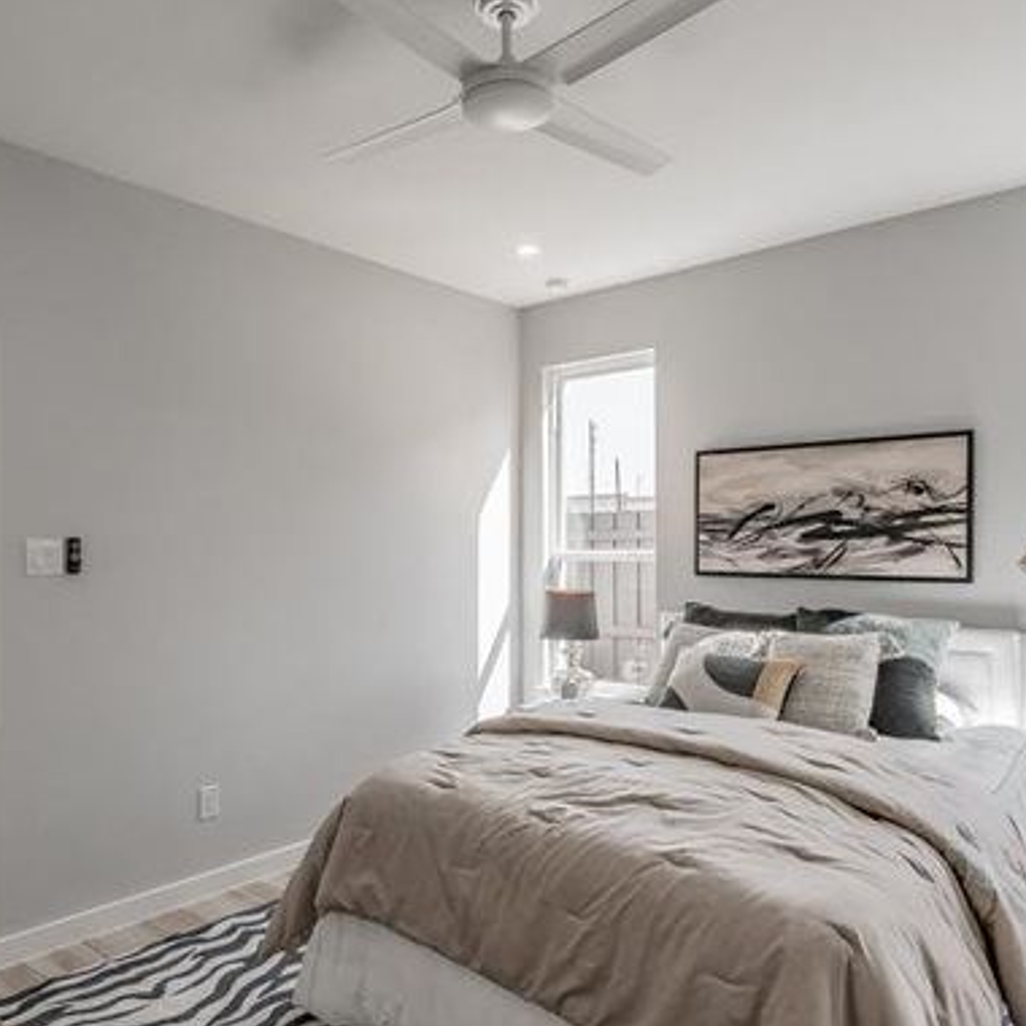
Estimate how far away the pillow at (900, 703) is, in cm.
321.9
